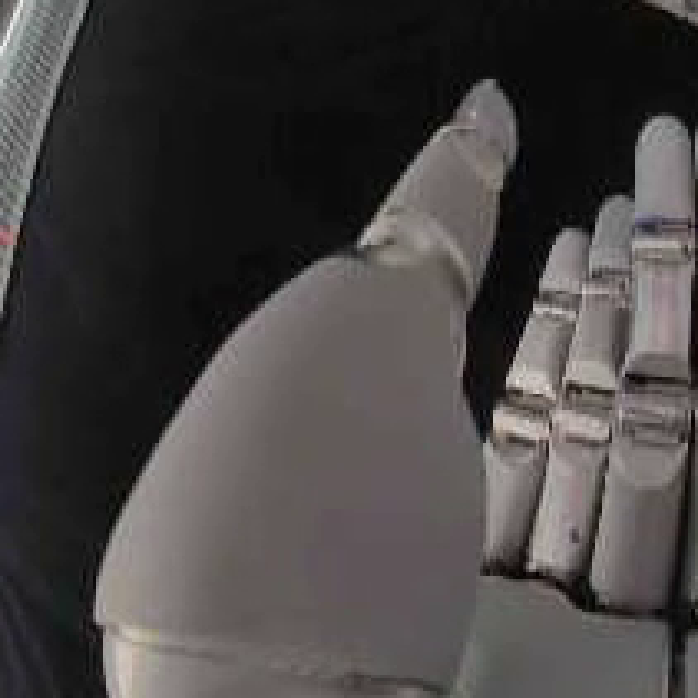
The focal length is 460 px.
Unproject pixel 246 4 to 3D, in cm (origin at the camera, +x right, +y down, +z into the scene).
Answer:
(-27.4, -66.3, 97.6)

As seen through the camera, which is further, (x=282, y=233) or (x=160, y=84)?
(x=160, y=84)

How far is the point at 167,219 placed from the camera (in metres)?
0.941

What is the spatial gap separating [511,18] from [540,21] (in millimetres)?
56

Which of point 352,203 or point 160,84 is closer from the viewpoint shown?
point 352,203

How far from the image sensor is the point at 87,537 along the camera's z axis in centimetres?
90.4

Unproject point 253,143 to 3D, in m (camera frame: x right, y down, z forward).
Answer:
(-0.202, -0.329, 0.880)

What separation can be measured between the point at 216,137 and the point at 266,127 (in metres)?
0.131

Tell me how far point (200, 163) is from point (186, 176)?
0.126 feet

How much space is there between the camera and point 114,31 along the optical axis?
1218 mm

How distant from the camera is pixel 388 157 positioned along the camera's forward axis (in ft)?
2.465

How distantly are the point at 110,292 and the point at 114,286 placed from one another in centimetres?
1.5

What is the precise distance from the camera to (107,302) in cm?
97.7

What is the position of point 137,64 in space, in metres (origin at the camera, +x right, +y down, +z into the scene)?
(-0.618, -0.618, 1.114)

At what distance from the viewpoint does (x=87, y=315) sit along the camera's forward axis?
0.998 meters

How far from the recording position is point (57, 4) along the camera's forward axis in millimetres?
1251

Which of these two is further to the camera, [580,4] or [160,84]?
[160,84]

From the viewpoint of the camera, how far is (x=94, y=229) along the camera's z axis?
1043 millimetres

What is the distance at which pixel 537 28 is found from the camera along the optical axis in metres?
0.668

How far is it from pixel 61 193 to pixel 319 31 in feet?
2.732

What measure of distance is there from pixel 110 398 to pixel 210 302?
308 millimetres
